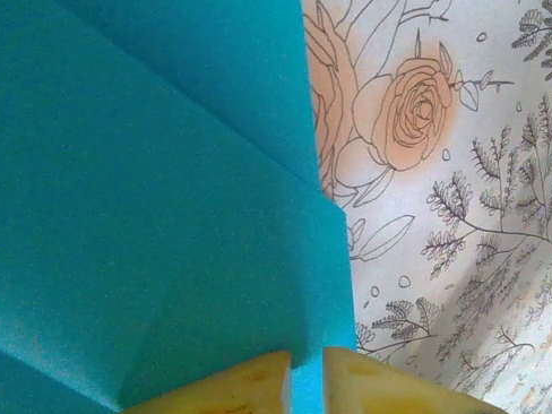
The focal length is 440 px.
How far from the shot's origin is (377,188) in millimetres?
100

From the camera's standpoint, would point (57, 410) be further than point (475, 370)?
No

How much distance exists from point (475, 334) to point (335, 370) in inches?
4.78

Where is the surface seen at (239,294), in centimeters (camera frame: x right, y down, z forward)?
(-0.7, 1.6, 8.2)

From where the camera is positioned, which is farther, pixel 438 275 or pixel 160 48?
pixel 438 275

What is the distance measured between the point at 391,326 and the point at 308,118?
7.6 centimetres

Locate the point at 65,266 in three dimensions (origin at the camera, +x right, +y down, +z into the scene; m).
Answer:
(-0.030, 0.009, 0.065)

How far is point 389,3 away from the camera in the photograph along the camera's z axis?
8.3cm

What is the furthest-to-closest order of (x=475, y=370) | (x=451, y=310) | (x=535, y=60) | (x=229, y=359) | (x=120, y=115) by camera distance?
(x=475, y=370) > (x=451, y=310) > (x=535, y=60) > (x=229, y=359) > (x=120, y=115)

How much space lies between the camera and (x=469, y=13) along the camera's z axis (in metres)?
0.099

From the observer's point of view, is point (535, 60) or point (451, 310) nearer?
point (535, 60)

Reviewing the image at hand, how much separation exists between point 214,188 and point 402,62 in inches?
1.92

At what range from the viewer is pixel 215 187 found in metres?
0.074

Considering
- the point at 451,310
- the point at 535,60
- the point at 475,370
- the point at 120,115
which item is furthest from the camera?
the point at 475,370

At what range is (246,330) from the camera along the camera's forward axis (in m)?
0.085

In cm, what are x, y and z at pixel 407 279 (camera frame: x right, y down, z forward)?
(3.8, 2.1, 12.4)

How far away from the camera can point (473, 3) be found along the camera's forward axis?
0.325 feet

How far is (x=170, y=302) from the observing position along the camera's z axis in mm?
75

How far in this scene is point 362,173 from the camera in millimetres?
95

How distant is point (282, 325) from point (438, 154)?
0.059 metres

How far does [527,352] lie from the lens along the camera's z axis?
0.775 ft

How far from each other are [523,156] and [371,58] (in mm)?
89
